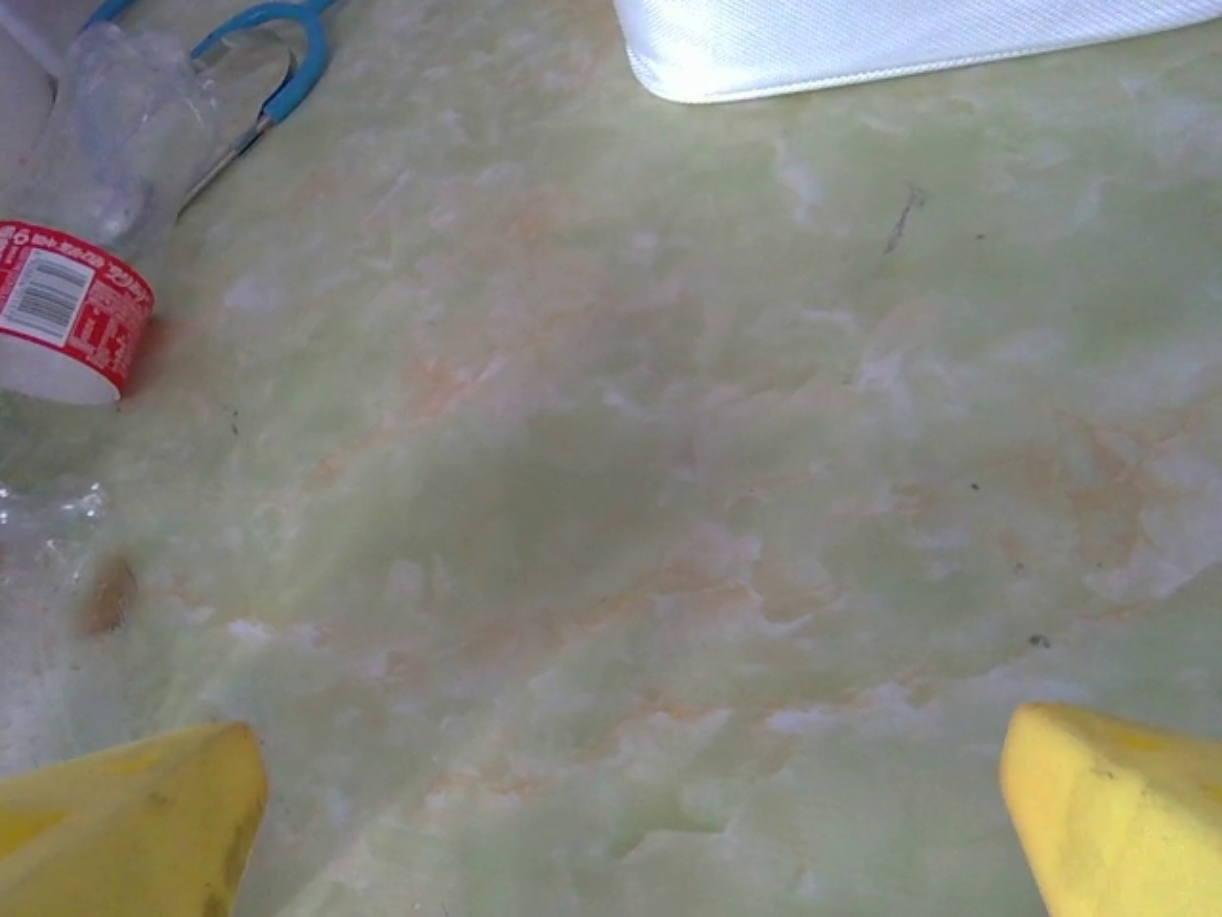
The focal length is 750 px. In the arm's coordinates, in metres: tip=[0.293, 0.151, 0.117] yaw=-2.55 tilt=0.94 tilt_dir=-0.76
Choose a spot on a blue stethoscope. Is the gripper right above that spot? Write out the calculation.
Blue stethoscope: at (266, 60)
Where the gripper would land: (753, 793)
Gap right in the picture ~ -0.216 m
Gap up in the picture ~ 0.352 m
Picture right, in the arm's axes = (cos(yaw), sin(yaw)) = (cos(-2.55), sin(-2.55)) = (-0.830, -0.558)
Picture up, in the arm's axes = (-sin(yaw), cos(yaw)) = (0.558, -0.830)
Move = gap right * picture right + gap up * picture up = -0.216 * (-0.830, -0.558) + 0.352 * (0.558, -0.830) = (0.376, -0.172) m
Target = tip + move = (0.293, 0.151) + (0.376, -0.172) = (0.669, -0.021) m
Length of the move = sqrt(0.376**2 + (-0.172)**2) = 0.413 m
Lined up (within 0.02 m)? 0.413 >= 0.02, so no
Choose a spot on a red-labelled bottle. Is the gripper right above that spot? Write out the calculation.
Red-labelled bottle: at (69, 304)
Where the gripper would land: (753, 793)
Gap right in the picture ~ -0.230 m
Gap up in the picture ~ 0.169 m
Picture right, in the arm's axes = (cos(yaw), sin(yaw)) = (cos(-2.55), sin(-2.55)) = (-0.830, -0.558)
Picture up, in the arm's axes = (-sin(yaw), cos(yaw)) = (0.558, -0.830)
Move = gap right * picture right + gap up * picture up = -0.230 * (-0.830, -0.558) + 0.169 * (0.558, -0.830) = (0.285, -0.012) m
Target = tip + move = (0.293, 0.151) + (0.285, -0.012) = (0.578, 0.139) m
Length of the move = sqrt(0.285**2 + (-0.012)**2) = 0.285 m
Lined up (within 0.02 m)? 0.285 >= 0.02, so no
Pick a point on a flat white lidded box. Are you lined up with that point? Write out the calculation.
Flat white lidded box: at (898, 37)
Where the gripper would land: (753, 793)
Gap right in the picture ~ 0.074 m
Gap up in the picture ~ 0.225 m
Picture right, in the arm's axes = (cos(yaw), sin(yaw)) = (cos(-2.55), sin(-2.55)) = (-0.830, -0.558)
Picture up, in the arm's axes = (-sin(yaw), cos(yaw)) = (0.558, -0.830)
Move = gap right * picture right + gap up * picture up = 0.074 * (-0.830, -0.558) + 0.225 * (0.558, -0.830) = (0.064, -0.228) m
Target = tip + move = (0.293, 0.151) + (0.064, -0.228) = (0.357, -0.077) m
Length of the move = sqrt(0.064**2 + (-0.228)**2) = 0.237 m
Lined up (within 0.02 m)? 0.237 >= 0.02, so no
